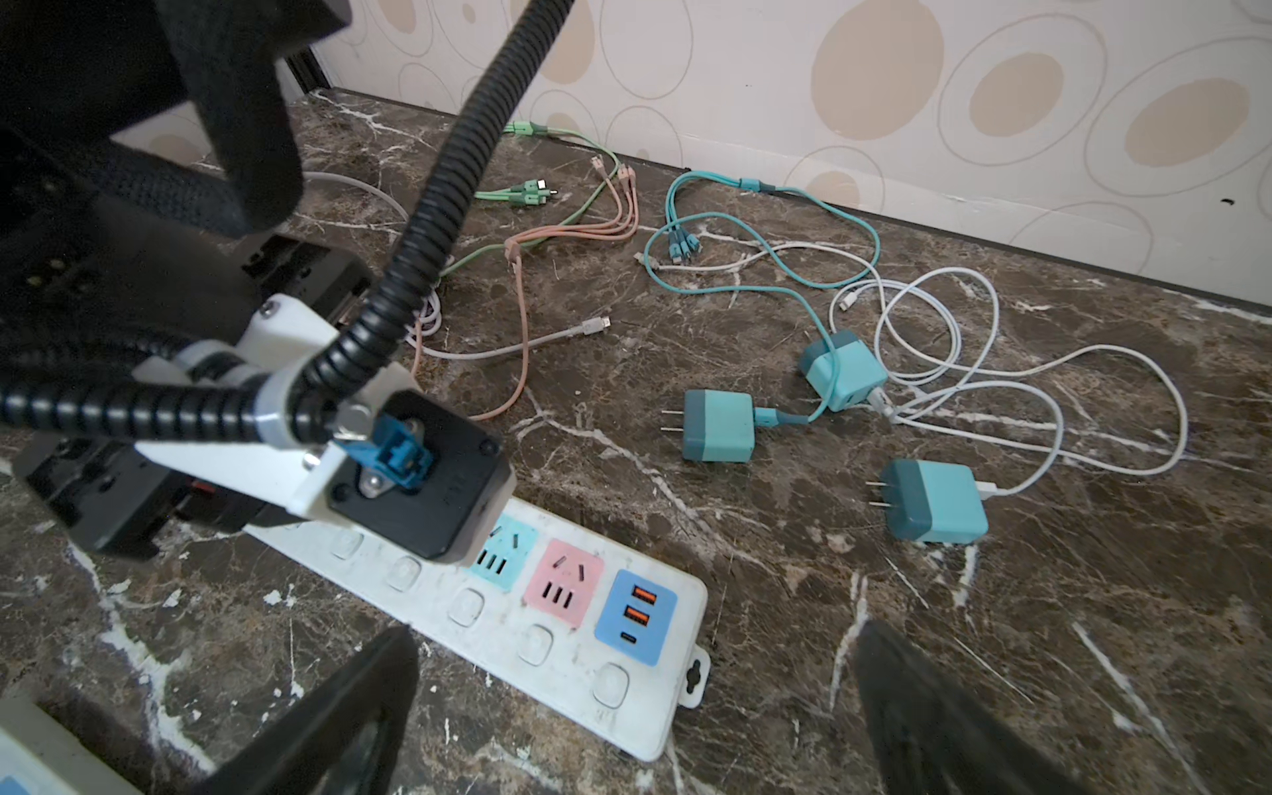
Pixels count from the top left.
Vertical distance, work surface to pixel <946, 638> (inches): 0.0
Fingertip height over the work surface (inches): 6.8
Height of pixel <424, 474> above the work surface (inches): 7.3
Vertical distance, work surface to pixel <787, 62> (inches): 3.6
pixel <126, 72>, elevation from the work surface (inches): 9.7
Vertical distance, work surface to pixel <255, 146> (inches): 9.3
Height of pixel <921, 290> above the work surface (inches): 0.0
